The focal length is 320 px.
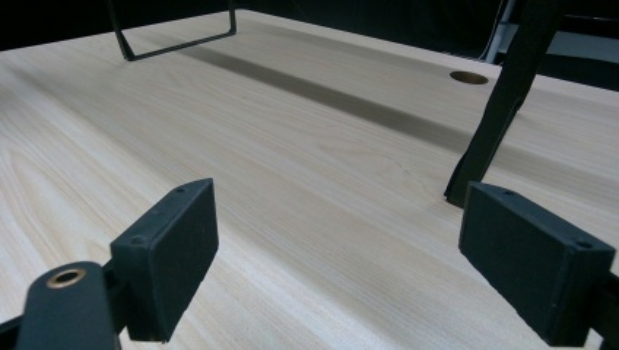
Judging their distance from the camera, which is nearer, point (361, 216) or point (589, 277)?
point (589, 277)

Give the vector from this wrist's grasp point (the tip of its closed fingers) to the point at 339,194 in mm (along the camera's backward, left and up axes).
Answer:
(-172, -18, -11)

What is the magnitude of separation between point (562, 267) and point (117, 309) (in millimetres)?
93

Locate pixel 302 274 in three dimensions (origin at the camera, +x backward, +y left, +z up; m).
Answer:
(-0.219, 0.004, -0.069)

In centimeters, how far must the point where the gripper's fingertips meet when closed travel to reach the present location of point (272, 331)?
11.9

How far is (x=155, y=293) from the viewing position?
0.065 m

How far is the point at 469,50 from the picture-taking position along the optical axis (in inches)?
80.81

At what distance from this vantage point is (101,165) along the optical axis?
0.313 m

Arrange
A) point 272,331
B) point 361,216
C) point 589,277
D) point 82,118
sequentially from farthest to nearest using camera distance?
point 82,118 > point 361,216 > point 272,331 > point 589,277

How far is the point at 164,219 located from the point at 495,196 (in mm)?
87

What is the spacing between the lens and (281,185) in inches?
11.56

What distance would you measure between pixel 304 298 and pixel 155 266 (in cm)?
15.6

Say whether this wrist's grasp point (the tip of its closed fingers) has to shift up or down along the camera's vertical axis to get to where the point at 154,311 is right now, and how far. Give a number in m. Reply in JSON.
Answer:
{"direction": "down", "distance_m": 0.022}

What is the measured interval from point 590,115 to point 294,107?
1.241ft

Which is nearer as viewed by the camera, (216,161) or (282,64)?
(216,161)

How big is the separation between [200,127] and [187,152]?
0.050 meters

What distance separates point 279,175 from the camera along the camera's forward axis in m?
0.305

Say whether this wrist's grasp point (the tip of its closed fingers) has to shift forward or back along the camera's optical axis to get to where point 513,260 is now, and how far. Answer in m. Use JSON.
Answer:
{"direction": "back", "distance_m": 0.031}

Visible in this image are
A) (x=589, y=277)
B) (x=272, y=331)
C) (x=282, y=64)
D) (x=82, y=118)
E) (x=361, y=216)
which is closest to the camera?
(x=589, y=277)

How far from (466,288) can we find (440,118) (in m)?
0.240

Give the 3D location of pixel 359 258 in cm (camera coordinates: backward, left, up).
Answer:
(-23.0, -3.7, -6.1)

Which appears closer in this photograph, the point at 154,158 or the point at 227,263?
the point at 227,263

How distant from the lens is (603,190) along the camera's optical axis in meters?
0.288

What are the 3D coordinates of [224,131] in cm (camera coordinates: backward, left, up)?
(-36.7, 9.8, 5.0)

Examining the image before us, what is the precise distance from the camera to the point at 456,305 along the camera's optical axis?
201 millimetres

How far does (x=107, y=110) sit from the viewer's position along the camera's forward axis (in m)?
0.406

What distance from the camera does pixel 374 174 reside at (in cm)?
30.5
